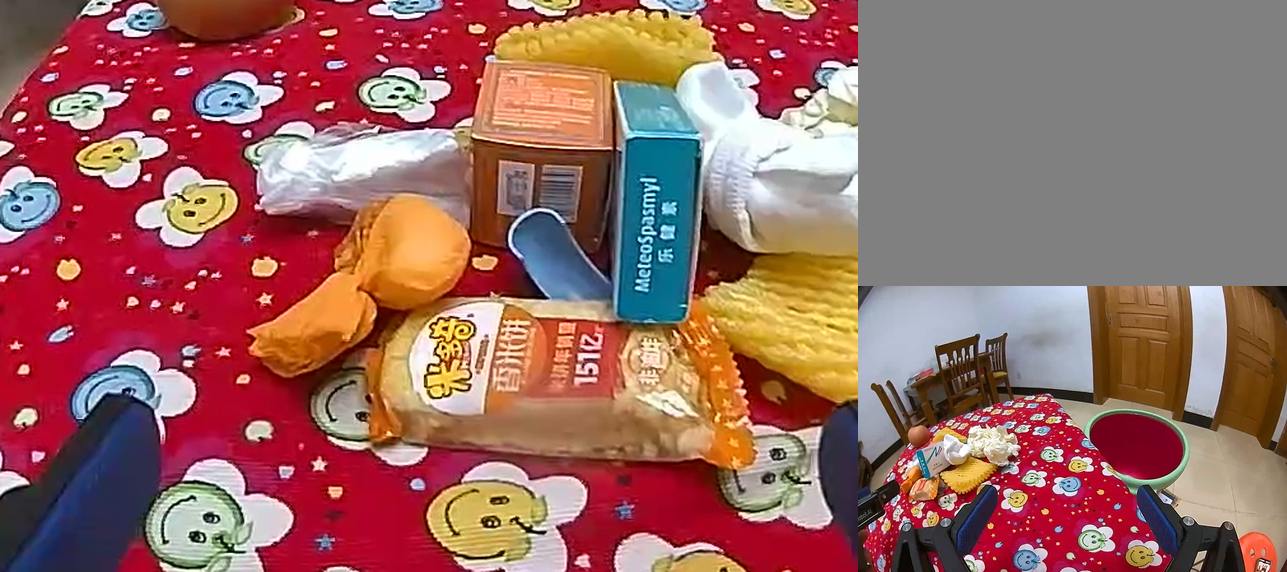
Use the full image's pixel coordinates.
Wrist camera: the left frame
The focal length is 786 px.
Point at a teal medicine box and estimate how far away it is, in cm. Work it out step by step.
Pixel: (657, 201)
Edge pixels: (614, 202), (700, 204)
Apparent size = sqrt((700 - 614)^2 + (204 - 202)^2) = 86 px
True size: about 2.1 cm
Distance = focal length * true size / apparent size = 786 * 2.1 / 86 = 19.2 cm
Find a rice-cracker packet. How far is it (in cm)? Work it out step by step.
Pixel: (550, 379)
Edge pixels: (365, 371), (730, 387)
Apparent size = sqrt((730 - 365)^2 + (387 - 371)^2) = 365 px
True size: about 9.7 cm
Distance = focal length * true size / apparent size = 786 * 9.7 / 365 = 20.9 cm
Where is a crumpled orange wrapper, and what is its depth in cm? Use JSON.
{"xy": [364, 285], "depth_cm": 21.3}
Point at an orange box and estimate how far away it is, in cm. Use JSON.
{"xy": [542, 151], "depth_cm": 23.7}
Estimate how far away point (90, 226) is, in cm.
26.0
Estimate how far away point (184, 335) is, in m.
0.226
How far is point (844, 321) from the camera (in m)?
0.220
